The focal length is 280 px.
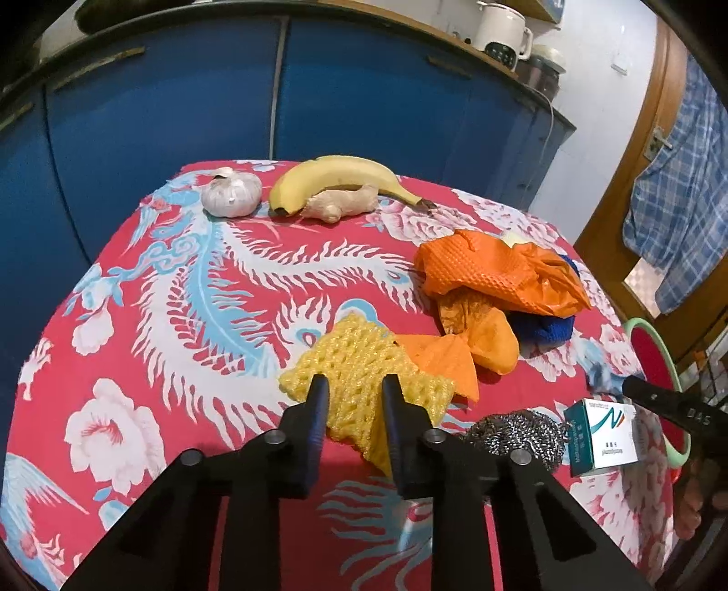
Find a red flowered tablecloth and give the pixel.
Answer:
[181, 318]

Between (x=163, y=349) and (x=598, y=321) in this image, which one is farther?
(x=598, y=321)

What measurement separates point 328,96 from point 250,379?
477 millimetres

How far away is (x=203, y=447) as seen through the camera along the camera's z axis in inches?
4.08

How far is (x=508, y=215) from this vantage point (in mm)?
331

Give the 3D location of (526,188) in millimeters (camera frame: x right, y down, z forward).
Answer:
(736, -535, 980)

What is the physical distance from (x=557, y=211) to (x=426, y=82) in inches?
39.64

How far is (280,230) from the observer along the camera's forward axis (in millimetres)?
215

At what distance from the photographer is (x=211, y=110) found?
303mm

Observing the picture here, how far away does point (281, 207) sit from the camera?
0.208 m

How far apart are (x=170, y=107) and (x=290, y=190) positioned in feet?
0.983

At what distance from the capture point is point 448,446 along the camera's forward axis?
7.2cm

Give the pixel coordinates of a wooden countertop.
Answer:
[455,41]

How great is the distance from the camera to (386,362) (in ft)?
0.428

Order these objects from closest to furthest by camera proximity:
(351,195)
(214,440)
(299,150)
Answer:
(214,440) → (351,195) → (299,150)

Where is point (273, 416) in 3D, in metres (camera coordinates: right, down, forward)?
(-0.039, 0.050, 0.122)

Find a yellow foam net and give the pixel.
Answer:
(364, 363)

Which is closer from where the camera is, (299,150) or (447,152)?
(299,150)

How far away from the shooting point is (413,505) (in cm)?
10.3

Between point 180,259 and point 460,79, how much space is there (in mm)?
672
